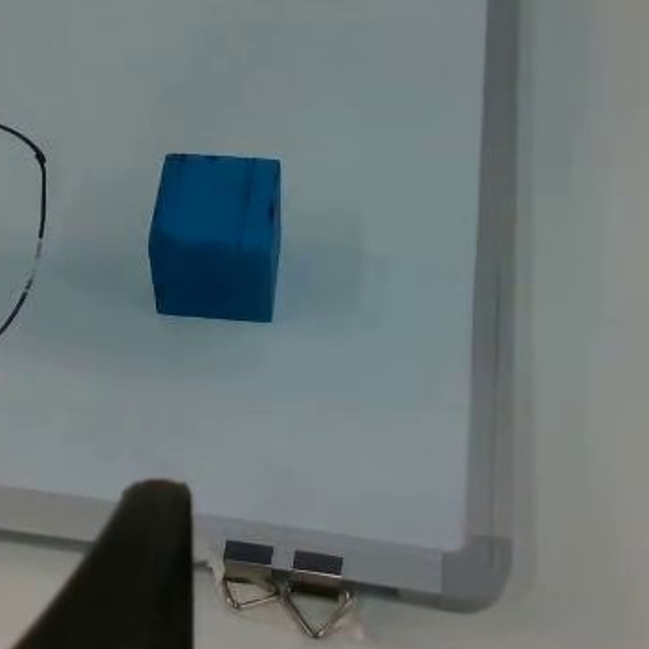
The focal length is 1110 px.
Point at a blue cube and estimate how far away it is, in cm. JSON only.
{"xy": [215, 233], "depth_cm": 43.0}
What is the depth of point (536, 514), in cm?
41.3
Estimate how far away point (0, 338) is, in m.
0.465
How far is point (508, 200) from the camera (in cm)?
50.9
